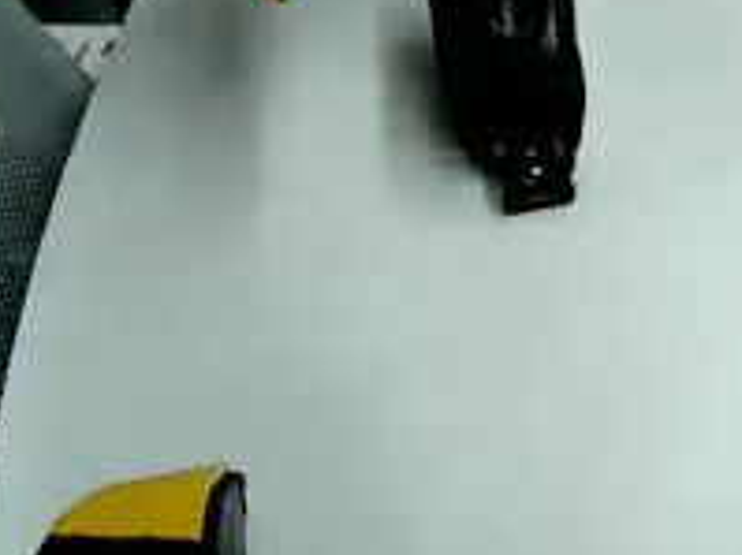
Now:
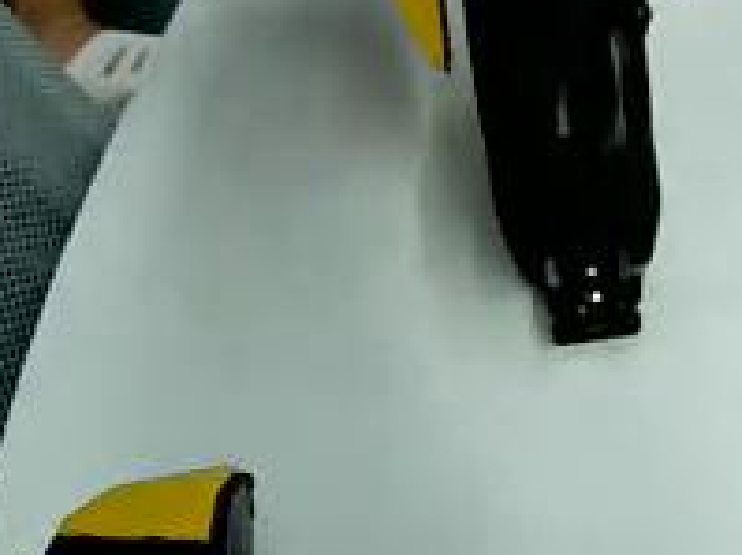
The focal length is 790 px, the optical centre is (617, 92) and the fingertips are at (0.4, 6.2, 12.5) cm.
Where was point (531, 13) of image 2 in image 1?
out of view
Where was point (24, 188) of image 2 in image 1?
[10, 156]
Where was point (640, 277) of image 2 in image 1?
[573, 157]
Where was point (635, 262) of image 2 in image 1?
[568, 145]
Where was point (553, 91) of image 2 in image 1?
out of view
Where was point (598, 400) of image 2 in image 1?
[542, 270]
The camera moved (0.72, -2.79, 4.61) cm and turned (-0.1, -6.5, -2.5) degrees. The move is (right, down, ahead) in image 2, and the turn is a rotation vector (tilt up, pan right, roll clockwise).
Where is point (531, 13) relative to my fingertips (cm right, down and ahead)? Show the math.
Same point in image 1: out of view, so can't triangulate
Depth: about 19.2 cm
Right of the camera = (x - centre x) * depth / focal length = (531 - 617) * 19.2 / 790 = -2.1 cm
Down from the camera = (y - centre y) * depth / focal length = (13 - 92) * 19.2 / 790 = -1.9 cm
From the fingertips = (right, down, depth) - fingertips = (-2.1, -1.9, 19.2) - (0.4, 6.2, 12.5) = (-2.5, -8.1, 6.7) cm
Between the fingers? no
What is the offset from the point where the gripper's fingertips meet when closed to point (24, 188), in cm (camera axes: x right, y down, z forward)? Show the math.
Same point in image 1: (10, 156)
Lens distortion: noticeable, but triangulation still works here
Corrected for the turn = (10, 156) rotated by (0.1, 6.5, 2.5) degrees = (140, 127)
Shift in x = 140 - 24 = 116 px
Pixels from centre = 140 - 617 = -477 px
Depth = (focal length * move right - pixels from centre * move ahead) / shift = (790 * 0.72 - (-477) * 4.61) / 116 = (568.8 - (-2198.97)) / 116 = 2767.77 / 116 = 23.9 cm
Right of the camera: about -22.7 cm
Down from the camera: about 3.7 cm
From the fingertips = (right, down, depth) - fingertips = (-22.7, 3.7, 23.9) - (0.4, 6.2, 12.5) = (-23.1, -2.5, 11.4) cm
Between the fingers? no
